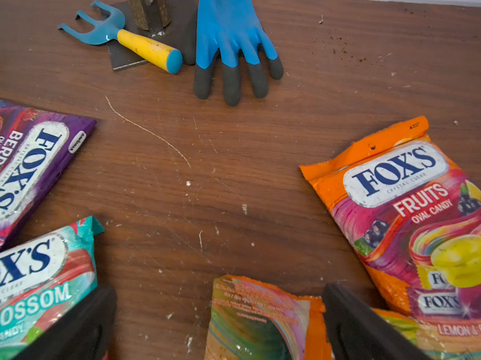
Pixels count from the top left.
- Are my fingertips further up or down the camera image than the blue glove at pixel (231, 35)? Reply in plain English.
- The fingertips are further down in the camera image.
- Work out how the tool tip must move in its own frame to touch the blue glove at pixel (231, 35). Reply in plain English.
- The end effector reaches the blue glove at pixel (231, 35) with its fingertips after moving 0.025 meters right, 0.105 meters up and 0.263 meters forward.
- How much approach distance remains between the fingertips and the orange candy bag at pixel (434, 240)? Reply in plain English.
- The forward distance from the fingertips along the gripper's axis to the orange candy bag at pixel (434, 240) is 0.069 meters.
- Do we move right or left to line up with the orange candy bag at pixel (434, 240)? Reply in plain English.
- The lateral correction needed for the orange candy bag at pixel (434, 240) is to the right.
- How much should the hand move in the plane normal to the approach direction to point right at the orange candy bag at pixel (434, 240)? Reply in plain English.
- To line the gripper up with the orange candy bag at pixel (434, 240) in its own frame, it should move 0.170 meters right and 0.033 meters down.
